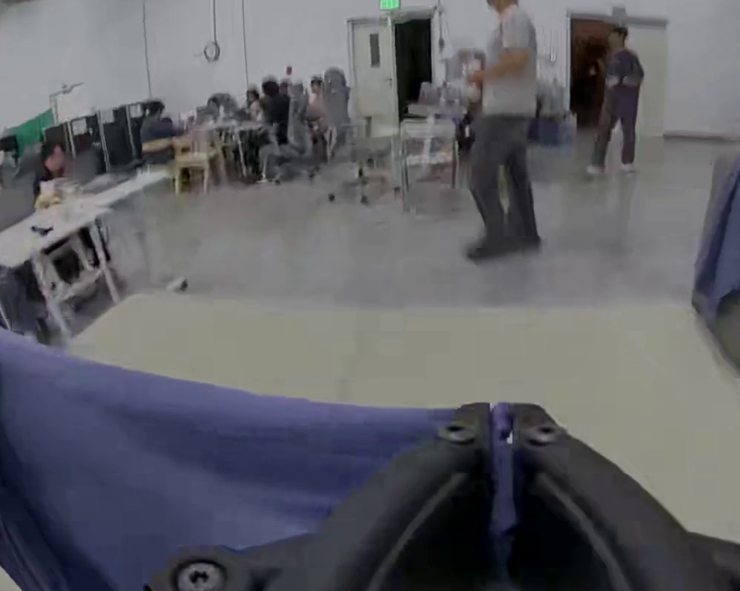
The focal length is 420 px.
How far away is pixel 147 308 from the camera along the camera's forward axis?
143.5 centimetres

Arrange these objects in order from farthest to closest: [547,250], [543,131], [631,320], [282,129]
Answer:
[543,131]
[282,129]
[547,250]
[631,320]

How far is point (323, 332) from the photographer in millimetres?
1183

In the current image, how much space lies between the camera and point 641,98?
5131mm

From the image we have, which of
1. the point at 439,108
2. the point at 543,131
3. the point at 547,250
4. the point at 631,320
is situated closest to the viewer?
the point at 631,320

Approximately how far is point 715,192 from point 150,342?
1627mm

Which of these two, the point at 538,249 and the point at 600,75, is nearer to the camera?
the point at 538,249

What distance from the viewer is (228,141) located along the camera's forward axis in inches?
195.41

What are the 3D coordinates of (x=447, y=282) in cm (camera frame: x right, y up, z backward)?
(43.4, 7.1, -235.7)

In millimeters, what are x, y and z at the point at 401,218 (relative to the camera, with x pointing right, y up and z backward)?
(246, 618, -3383)

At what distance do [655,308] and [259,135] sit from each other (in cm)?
461.8

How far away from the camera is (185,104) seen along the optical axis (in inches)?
288.40

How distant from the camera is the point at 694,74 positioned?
460.9 cm

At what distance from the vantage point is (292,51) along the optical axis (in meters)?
6.343

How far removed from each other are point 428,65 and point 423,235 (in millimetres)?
4296

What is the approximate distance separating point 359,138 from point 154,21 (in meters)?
6.455

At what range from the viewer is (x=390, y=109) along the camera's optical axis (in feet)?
21.141

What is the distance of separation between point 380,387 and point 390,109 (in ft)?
20.871

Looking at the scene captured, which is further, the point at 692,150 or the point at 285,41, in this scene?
the point at 285,41

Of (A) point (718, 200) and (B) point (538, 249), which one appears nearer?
(A) point (718, 200)

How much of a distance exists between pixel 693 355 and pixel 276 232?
3145 millimetres

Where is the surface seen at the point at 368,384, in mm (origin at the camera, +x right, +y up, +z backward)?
(-8, -202, -969)

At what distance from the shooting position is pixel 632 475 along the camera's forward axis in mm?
604
